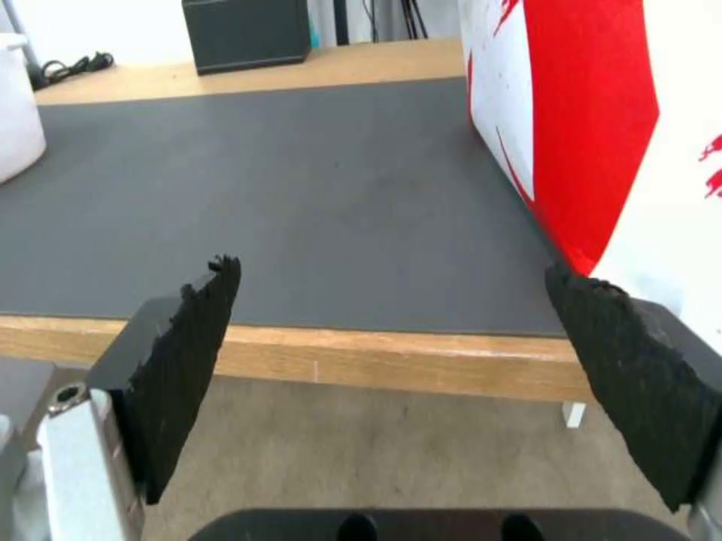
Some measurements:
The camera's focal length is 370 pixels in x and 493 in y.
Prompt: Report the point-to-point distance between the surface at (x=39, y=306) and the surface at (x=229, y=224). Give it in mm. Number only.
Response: 142

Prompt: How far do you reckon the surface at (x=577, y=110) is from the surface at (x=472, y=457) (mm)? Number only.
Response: 957

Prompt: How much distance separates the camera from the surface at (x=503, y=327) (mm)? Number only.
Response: 220

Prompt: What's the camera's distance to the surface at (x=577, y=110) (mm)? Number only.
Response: 177

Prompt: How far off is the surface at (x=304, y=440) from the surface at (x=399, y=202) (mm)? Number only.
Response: 888

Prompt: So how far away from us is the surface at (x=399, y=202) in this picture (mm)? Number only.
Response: 318

